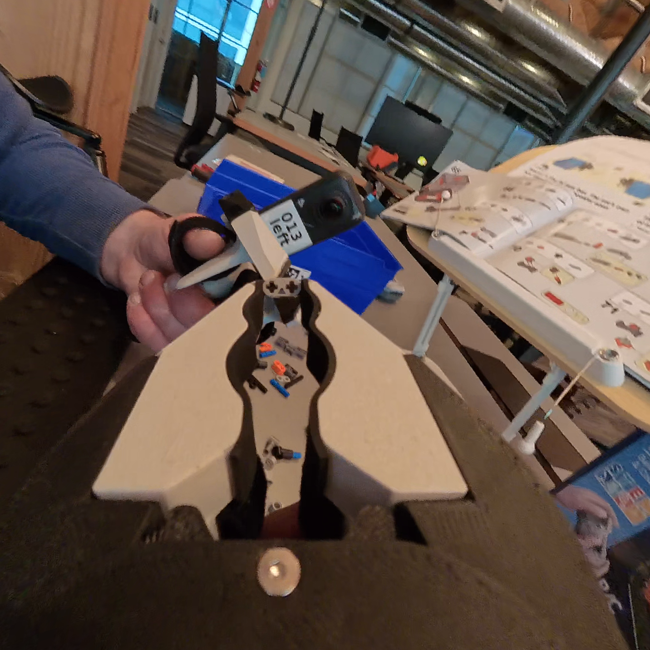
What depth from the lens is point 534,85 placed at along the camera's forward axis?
17.349ft

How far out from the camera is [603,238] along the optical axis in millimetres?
374

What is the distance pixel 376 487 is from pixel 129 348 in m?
0.300

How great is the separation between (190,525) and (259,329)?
7.7 cm

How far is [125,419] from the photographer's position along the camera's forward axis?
0.071 metres

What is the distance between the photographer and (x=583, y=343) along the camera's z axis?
0.995 feet

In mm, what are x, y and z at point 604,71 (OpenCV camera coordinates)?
(681, -636, 1004)

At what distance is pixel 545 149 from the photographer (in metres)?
0.489

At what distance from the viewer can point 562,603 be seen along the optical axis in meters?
0.055

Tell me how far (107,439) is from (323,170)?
81.00 inches

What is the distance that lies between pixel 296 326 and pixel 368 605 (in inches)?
16.93

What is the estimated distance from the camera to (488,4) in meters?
4.007

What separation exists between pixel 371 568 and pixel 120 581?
0.034m

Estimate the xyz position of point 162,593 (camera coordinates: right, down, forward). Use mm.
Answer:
(-22, 35, 45)

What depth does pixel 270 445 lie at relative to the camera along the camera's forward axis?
29.1 centimetres

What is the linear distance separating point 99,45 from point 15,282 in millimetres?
490

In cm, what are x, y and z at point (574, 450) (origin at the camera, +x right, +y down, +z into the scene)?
(34.5, 18.0, 57.4)

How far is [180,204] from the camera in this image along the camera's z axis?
2.025ft
